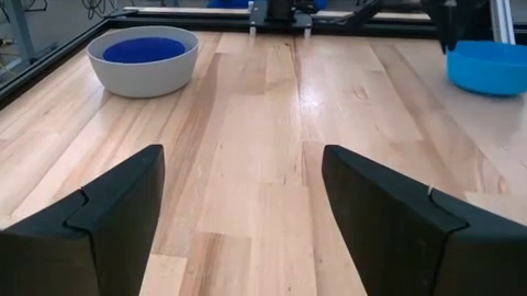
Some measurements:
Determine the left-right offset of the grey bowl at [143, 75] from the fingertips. 104 millimeters to the left
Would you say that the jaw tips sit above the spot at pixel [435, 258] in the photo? yes
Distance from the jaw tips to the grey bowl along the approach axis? 357 millimeters
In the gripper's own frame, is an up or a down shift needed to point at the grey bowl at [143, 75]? down
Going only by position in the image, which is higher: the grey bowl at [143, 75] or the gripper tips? the grey bowl at [143, 75]
